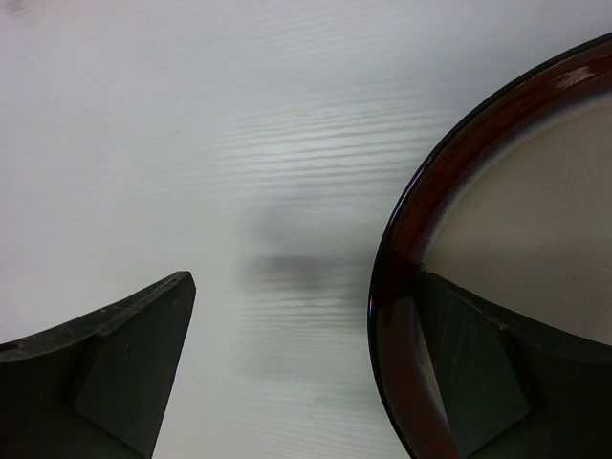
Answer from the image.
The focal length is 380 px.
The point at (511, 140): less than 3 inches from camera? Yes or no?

no

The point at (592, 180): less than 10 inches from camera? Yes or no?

yes

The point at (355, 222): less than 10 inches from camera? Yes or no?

yes

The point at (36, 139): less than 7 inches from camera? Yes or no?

no

